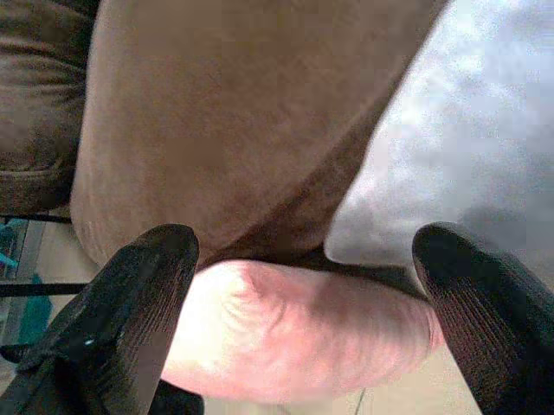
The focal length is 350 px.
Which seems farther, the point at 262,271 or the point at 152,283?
the point at 262,271

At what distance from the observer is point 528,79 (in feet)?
0.42

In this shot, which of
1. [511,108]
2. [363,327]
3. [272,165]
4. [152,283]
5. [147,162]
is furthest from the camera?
[363,327]

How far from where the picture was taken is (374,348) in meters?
0.35

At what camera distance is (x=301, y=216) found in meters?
0.27

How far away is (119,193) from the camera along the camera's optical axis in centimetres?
32.1

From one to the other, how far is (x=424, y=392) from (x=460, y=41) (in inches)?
19.52

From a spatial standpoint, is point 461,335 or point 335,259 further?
point 335,259

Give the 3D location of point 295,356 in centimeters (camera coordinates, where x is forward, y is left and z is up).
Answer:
(28.1, -1.4, -11.8)

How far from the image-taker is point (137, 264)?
73mm

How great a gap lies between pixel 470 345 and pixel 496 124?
9.5 cm

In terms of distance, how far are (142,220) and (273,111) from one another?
15.5 centimetres

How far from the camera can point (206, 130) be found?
9.74 inches

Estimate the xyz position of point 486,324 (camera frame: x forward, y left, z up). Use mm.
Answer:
(70, -41, -23)

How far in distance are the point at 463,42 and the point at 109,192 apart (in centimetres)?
30.8

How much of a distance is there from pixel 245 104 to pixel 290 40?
48 millimetres

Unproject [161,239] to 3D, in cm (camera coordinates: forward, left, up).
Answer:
(8.5, 2.8, -0.8)

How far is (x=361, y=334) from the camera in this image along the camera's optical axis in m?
0.34

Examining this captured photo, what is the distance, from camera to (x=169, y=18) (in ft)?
0.90

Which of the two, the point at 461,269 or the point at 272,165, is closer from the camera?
the point at 461,269

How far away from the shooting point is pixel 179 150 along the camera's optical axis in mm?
263

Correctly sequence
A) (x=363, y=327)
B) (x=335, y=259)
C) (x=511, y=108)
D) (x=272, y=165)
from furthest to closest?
1. (x=363, y=327)
2. (x=272, y=165)
3. (x=335, y=259)
4. (x=511, y=108)
